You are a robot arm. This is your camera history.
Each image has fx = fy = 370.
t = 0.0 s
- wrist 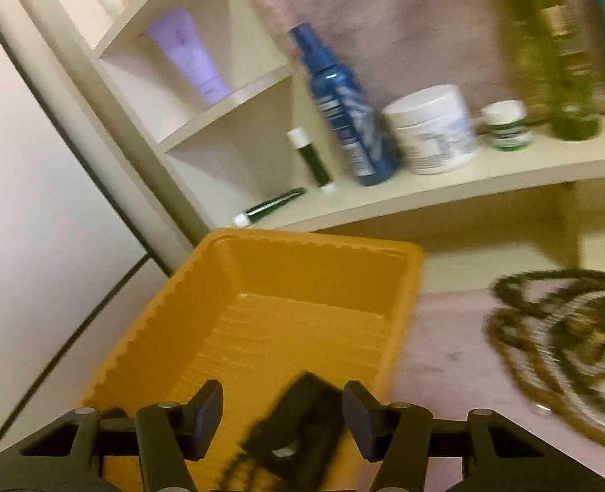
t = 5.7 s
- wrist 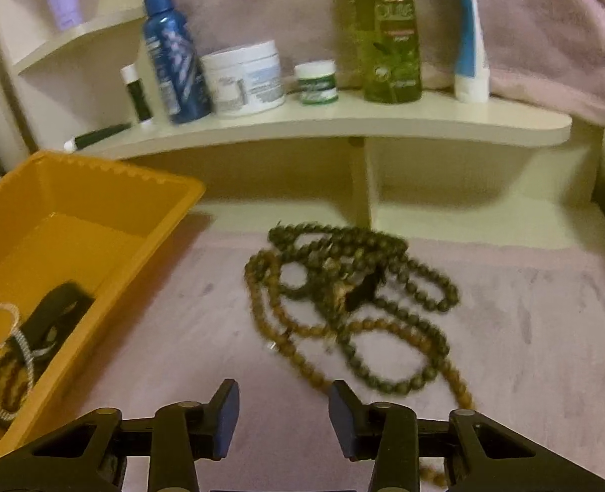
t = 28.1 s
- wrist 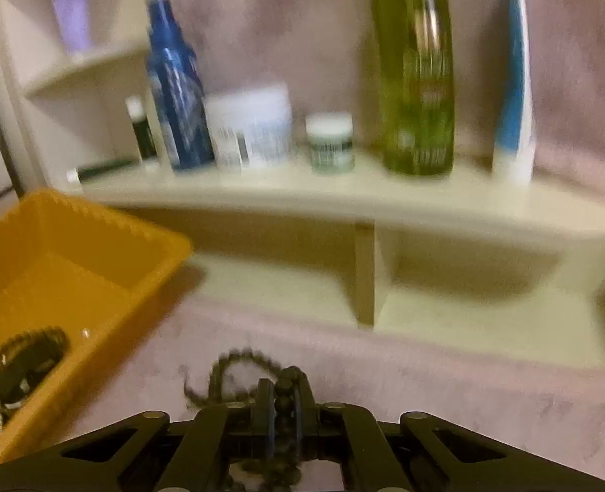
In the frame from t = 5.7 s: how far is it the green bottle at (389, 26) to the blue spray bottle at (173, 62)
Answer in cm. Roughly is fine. approx. 18 cm
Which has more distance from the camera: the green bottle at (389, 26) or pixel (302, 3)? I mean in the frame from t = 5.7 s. pixel (302, 3)
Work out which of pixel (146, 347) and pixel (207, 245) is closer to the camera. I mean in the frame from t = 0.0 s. pixel (146, 347)
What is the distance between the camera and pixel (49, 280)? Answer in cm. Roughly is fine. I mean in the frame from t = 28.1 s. approx. 32 cm
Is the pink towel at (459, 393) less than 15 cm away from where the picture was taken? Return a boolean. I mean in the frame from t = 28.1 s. false
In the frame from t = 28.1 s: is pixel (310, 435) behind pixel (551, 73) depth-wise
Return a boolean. false
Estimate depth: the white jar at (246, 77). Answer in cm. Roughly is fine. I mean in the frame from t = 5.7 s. approx. 28 cm
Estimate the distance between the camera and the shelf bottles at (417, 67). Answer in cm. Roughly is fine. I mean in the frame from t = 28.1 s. approx. 19 cm
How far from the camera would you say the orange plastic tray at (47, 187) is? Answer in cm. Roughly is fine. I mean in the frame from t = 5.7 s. approx. 34 cm
